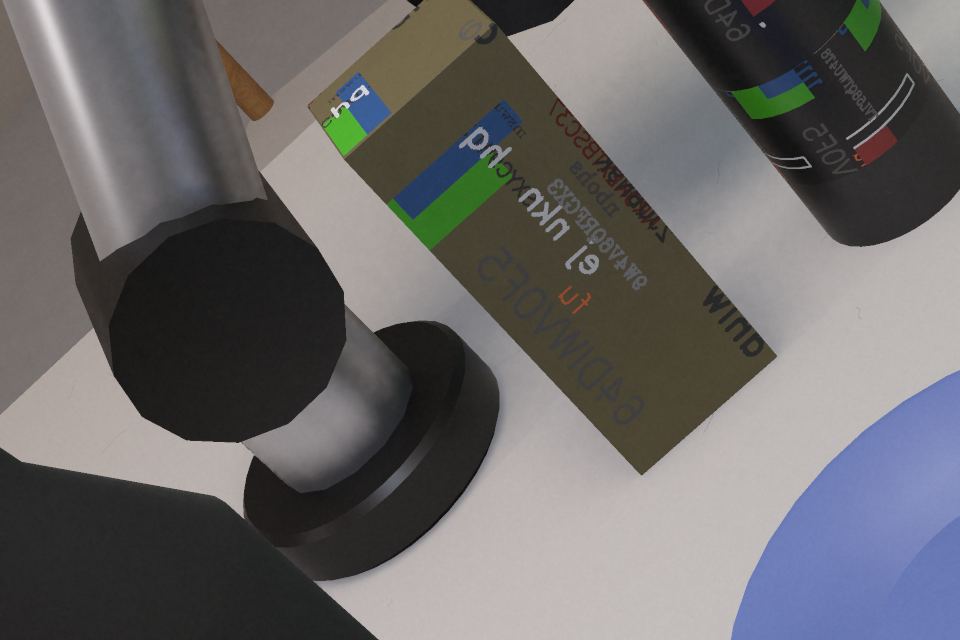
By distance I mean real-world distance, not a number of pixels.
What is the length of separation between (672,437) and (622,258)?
0.088 metres

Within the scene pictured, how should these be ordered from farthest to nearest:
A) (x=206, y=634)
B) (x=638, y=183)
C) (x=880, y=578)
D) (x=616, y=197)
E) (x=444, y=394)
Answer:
(x=638, y=183)
(x=444, y=394)
(x=616, y=197)
(x=880, y=578)
(x=206, y=634)

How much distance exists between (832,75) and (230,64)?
3.773 feet

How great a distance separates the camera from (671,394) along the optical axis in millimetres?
851

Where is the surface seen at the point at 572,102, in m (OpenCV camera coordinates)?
(0.052, -0.122, 1.135)

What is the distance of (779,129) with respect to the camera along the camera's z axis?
83.5 centimetres

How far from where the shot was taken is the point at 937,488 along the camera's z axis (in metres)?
0.731

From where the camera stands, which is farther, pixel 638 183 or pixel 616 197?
pixel 638 183

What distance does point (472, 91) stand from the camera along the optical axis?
2.530ft

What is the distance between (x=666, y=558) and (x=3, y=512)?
1.155 ft

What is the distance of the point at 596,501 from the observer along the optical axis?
2.860 ft

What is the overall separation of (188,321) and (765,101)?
0.857 ft

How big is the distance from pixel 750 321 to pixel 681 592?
0.479 feet

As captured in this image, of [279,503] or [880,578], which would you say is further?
[279,503]

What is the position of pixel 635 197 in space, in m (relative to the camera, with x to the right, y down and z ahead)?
(0.062, -0.049, 0.809)

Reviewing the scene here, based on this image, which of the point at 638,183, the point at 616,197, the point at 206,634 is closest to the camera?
the point at 206,634

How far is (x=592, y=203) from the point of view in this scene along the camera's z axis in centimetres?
80.4

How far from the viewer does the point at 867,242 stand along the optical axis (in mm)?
869

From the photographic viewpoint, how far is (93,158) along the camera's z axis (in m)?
0.861

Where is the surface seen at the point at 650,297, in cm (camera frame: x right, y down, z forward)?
(7.0, -0.9, 82.9)

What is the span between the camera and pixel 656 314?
833 mm

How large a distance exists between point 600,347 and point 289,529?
0.200 meters

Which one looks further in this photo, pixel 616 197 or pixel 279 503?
pixel 279 503
